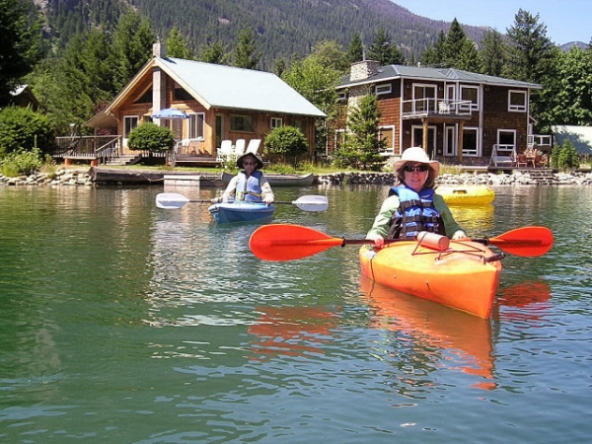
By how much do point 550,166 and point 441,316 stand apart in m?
40.9

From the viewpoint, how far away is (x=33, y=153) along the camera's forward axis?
31391 mm

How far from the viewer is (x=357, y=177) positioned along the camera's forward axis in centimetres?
3631

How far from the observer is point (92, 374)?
5.61 m

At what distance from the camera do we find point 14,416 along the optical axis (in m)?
4.74

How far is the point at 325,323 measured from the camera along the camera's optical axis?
732cm

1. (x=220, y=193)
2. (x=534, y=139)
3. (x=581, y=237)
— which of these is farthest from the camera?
(x=534, y=139)

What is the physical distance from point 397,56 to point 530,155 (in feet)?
131

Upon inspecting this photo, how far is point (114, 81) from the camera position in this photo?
173 ft

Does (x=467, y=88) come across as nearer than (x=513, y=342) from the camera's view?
No

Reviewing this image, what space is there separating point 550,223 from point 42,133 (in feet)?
77.0

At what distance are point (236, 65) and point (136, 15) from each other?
1459 centimetres

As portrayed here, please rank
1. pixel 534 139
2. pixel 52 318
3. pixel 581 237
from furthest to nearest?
1. pixel 534 139
2. pixel 581 237
3. pixel 52 318

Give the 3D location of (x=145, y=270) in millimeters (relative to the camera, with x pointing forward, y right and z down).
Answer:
(10148, -2099, 681)

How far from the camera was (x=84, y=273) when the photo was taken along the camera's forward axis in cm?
984

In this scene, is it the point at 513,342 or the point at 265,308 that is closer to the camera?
the point at 513,342

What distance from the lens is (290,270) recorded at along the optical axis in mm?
10445

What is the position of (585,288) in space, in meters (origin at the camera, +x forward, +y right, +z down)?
(9.20, 3.66, 0.84)

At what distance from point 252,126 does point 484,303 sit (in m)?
32.3

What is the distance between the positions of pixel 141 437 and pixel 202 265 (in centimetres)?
626

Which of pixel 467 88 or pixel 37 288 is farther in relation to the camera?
pixel 467 88

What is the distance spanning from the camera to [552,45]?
61.5 meters

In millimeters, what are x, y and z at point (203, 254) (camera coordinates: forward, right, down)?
(11844, -1502, 522)
